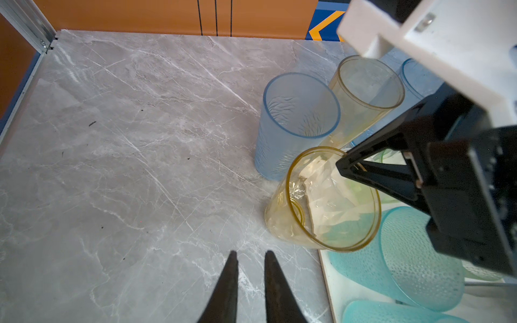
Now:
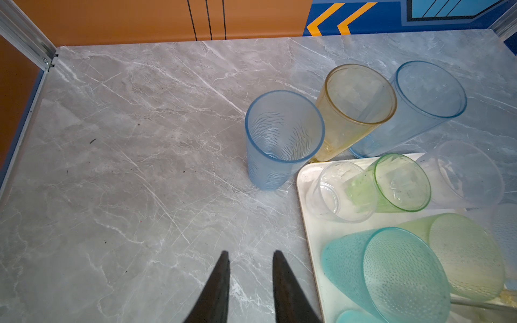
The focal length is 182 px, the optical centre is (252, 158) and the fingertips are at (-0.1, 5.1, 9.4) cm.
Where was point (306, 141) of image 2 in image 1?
[317, 126]
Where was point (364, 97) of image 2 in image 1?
[375, 85]
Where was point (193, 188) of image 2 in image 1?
[198, 175]
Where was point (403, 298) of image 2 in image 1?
[415, 280]
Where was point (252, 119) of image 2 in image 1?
[268, 99]
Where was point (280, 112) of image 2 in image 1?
[293, 98]
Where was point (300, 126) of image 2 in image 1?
[312, 112]
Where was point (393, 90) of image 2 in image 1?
[400, 81]
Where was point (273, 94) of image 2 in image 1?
[287, 76]
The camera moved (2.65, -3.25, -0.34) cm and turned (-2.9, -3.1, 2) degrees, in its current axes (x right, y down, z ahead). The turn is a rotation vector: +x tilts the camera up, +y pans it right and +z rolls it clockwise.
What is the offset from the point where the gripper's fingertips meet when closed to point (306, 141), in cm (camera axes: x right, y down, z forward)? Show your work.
In image 1: (317, 126)
Lens distortion: small
Corrected for the turn = (317, 126) rotated by (2.9, 3.1, -2) degrees = (328, 113)
Shift in y = 113 − 141 = -28 px
Pixels from centre = 113 − 158 = -45 px
Depth = (focal length × move down − pixels from centre × move ahead) ÷ shift = (182 × (-3.25) − (-45) × (-0.34)) ÷ (-28) = (-591.5 − 15.3) ÷ (-28) = -606.8 ÷ (-28) = 21.7 cm
Right of the camera = (x − centre x) × depth ÷ focal length = (306 − 252) × 21.7 ÷ 182 = 6.4 cm
Down from the camera = (y − centre y) × depth ÷ focal length = (141 − 158) × 21.7 ÷ 182 = -2.0 cm
Offset = (right, down, depth) − fingertips = (6.4, -2.0, 21.7) − (-0.1, 5.1, 9.4) = (6.5, -7.1, 12.3) cm
Would the fingertips close on that exact spot? no
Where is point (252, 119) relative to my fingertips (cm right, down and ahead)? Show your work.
In image 1: (268, 99)
Lens distortion: small
Corrected for the turn = (268, 99) rotated by (2.9, 3.1, -2) degrees = (276, 88)
Shift in y = 88 − 119 = -31 px
Pixels from centre = 88 − 158 = -70 px
Depth = (focal length × move down − pixels from centre × move ahead) ÷ shift = (182 × (-3.25) − (-70) × (-0.34)) ÷ (-31) = (-591.5 − 23.8) ÷ (-31) = -615.3 ÷ (-31) = 19.8 cm
Right of the camera ≈ 0.0 cm
Down from the camera ≈ -4.0 cm
Offset = (right, down, depth) − fingertips = (0.0, -4.0, 19.8) − (-0.1, 5.1, 9.4) = (0.1, -9.1, 10.4) cm
Would the fingertips close on that exact spot? no
